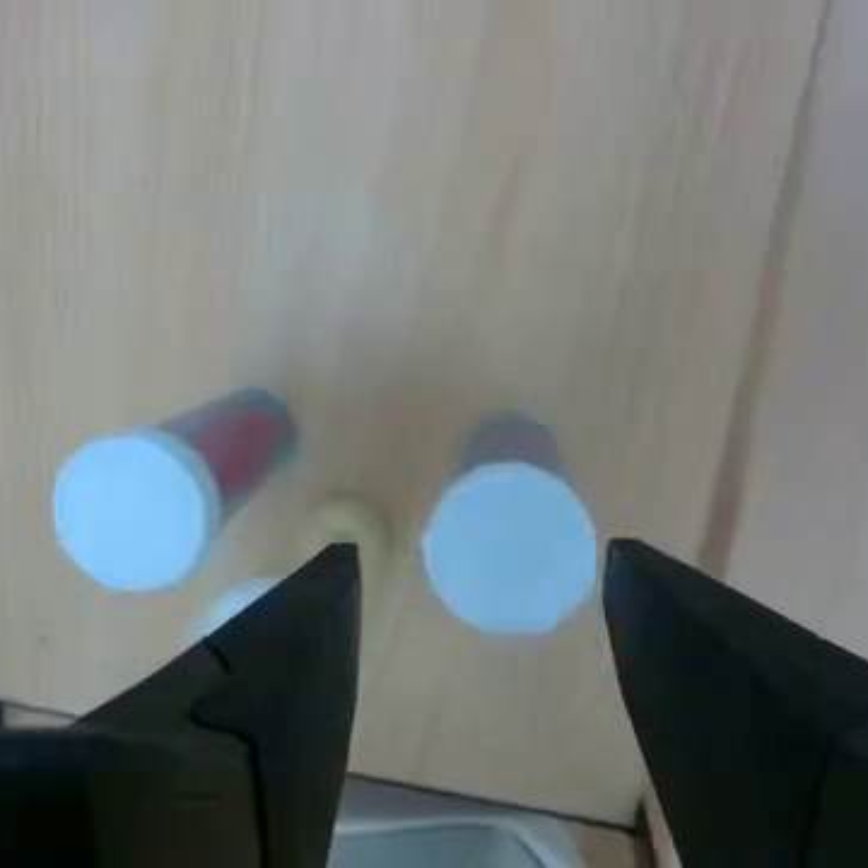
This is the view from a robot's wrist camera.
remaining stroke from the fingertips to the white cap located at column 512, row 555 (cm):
1.1
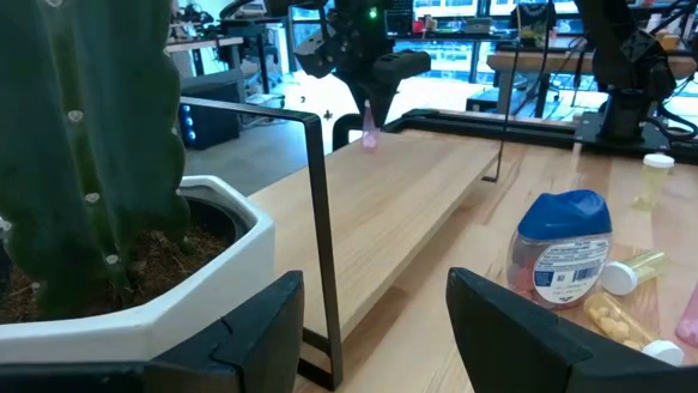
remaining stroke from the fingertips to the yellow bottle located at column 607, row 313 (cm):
15.7
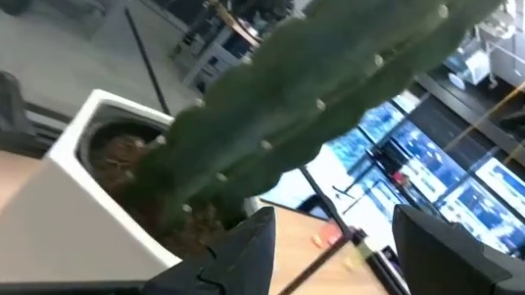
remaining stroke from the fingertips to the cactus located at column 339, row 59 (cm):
4.7
